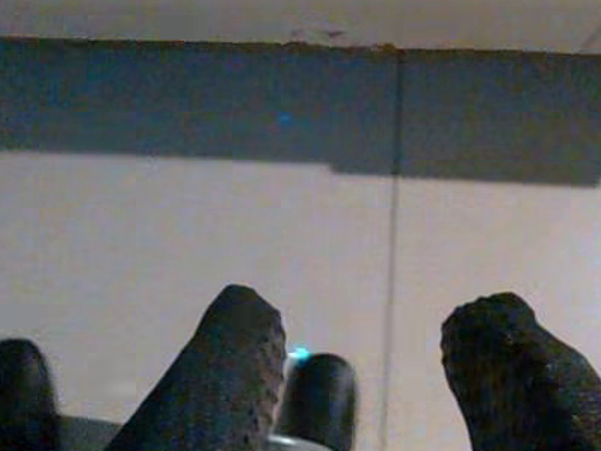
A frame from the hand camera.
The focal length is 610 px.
In terms of depth, which comes first from the camera: the spot at pixel (571, 376) or the spot at pixel (323, 404)? Reply in plain English.
Pretty sure it's the spot at pixel (571, 376).

In terms of depth, which comes first from the camera: the spot at pixel (332, 187) or the spot at pixel (570, 365)? Reply in plain English.
Pretty sure it's the spot at pixel (570, 365).

I need to know if the spot at pixel (342, 398) is closer than 0.81 m to the camera. Return a boolean.
true

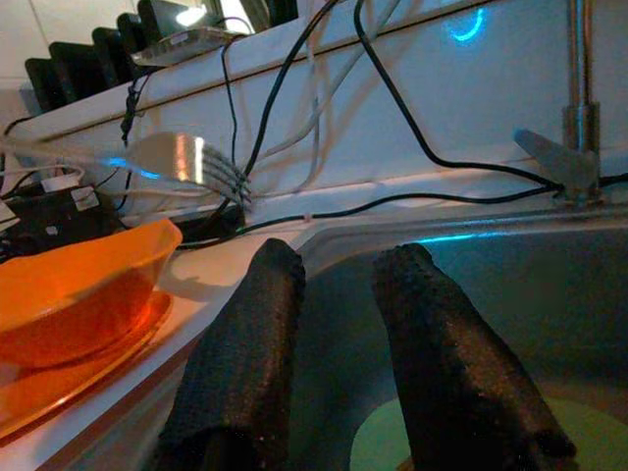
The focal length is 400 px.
In terms of depth, which comes first from the camera: the spot at pixel (61, 68) or the faucet near (578, 99)? Reply in plain English.
Pretty sure it's the faucet near (578, 99).

In terms of depth, which comes first from the camera: the spot at pixel (472, 139) or the spot at pixel (149, 259)? Reply in plain English.
Pretty sure it's the spot at pixel (149, 259).

I need to know if the spot at pixel (71, 392) is closer than 0.09 m to the camera. Return a boolean.
false

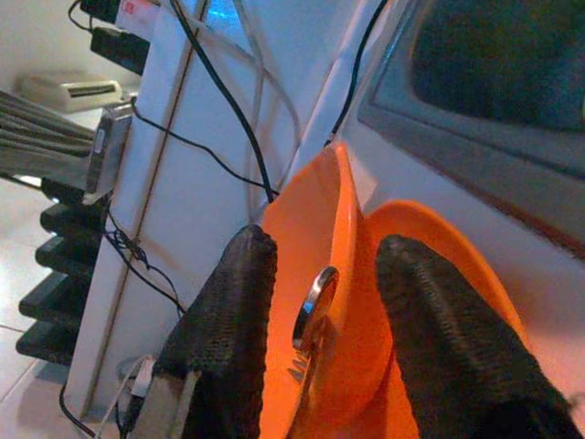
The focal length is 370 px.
In terms of depth, which comes first from the camera: the metal fork near (310, 310) or the spot at pixel (135, 308)? Reply in plain English.
Pretty sure it's the metal fork near (310, 310).

In terms of depth, which comes first from the camera: the spot at pixel (170, 358) or the spot at pixel (142, 52)? Reply in plain English.
Pretty sure it's the spot at pixel (170, 358).

I need to know if the spot at pixel (133, 146) is closer than 0.2 m to the camera. Return a boolean.
false

